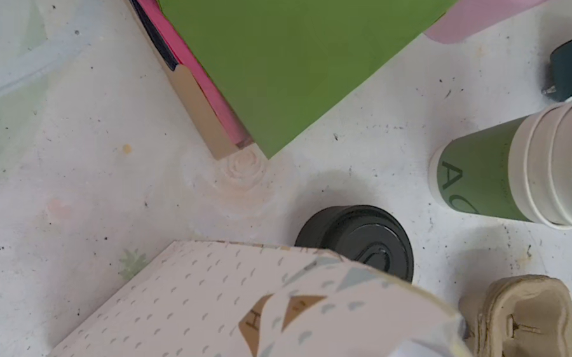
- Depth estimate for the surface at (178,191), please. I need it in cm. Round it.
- Approximately 32 centimeters
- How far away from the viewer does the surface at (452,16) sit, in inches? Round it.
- Approximately 15 inches
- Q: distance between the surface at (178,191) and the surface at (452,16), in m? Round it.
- Approximately 0.27 meters
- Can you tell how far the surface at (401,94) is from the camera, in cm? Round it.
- Approximately 41 centimeters
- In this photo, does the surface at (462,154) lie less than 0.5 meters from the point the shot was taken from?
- Yes
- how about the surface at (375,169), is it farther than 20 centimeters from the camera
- Yes
